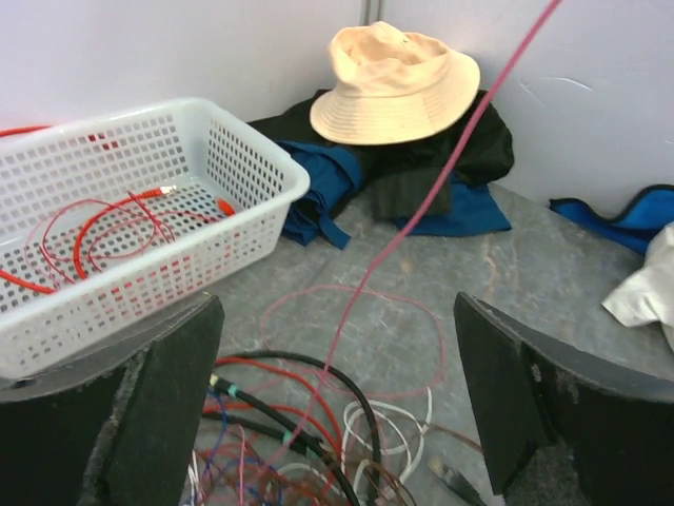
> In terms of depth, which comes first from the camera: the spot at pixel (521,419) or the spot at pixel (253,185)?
spot at pixel (521,419)
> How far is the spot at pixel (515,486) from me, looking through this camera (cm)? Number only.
10
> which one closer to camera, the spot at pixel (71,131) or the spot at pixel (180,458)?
spot at pixel (180,458)
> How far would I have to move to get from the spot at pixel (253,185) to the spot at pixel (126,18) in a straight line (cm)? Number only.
24
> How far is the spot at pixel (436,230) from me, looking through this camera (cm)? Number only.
54
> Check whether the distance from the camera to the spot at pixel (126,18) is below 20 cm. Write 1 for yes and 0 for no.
0
